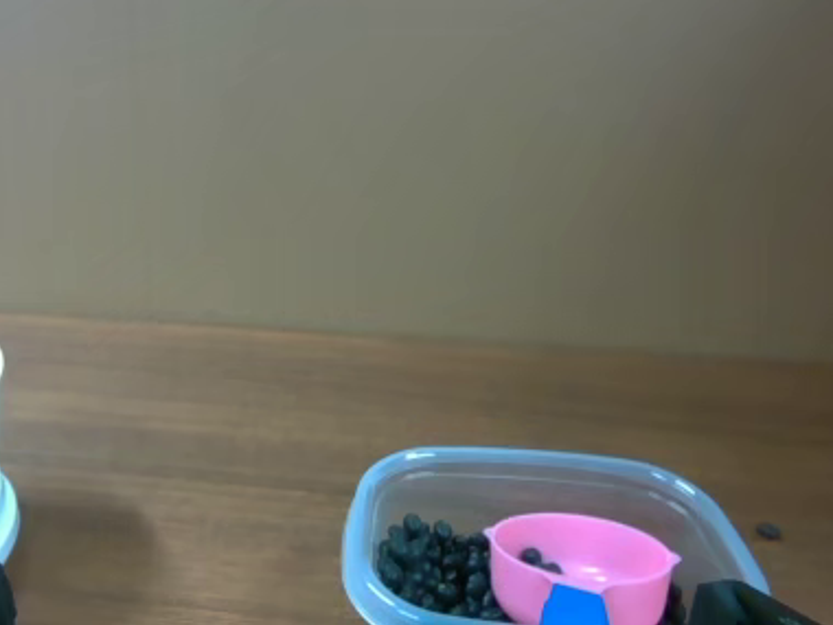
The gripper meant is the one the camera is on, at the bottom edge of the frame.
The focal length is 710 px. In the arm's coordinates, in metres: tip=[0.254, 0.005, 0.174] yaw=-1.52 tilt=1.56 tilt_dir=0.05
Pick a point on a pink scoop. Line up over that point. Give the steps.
Pink scoop: pixel (614, 560)
Going straight down, the gripper lands: below the picture
Error right in the picture: about 0.120 m
Error up in the picture: about 0.178 m
Picture right, in the arm's axes = (cos(yaw), sin(yaw)) = (cos(-1.52), sin(-1.52)) = (0.051, -0.999)
Picture up, in the arm's axes = (-sin(yaw), cos(yaw)) = (0.999, 0.051)
Move = error right * picture right + error up * picture up = 0.120 * (0.051, -0.999) + 0.178 * (0.999, 0.051) = (0.184, -0.111) m
Target = tip + move = (0.254, 0.005) + (0.184, -0.111) = (0.438, -0.106) m
Length of the move = sqrt(0.184^2 + (-0.111)^2) = 0.215 m
Lined up before moving (within 0.02 m)? 0.215 >= 0.02, so no
